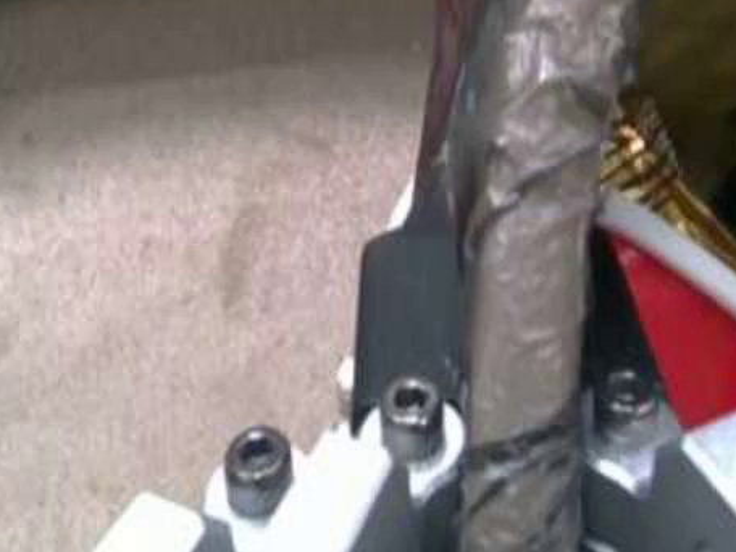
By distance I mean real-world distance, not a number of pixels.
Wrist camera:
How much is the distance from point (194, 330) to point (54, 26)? ~0.311 m
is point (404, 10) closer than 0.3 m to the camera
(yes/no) No
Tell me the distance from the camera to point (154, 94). ~0.653 m
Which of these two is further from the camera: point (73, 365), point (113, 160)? Point (113, 160)
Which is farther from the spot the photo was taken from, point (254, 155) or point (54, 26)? Point (54, 26)
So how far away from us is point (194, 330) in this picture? ~0.530 m
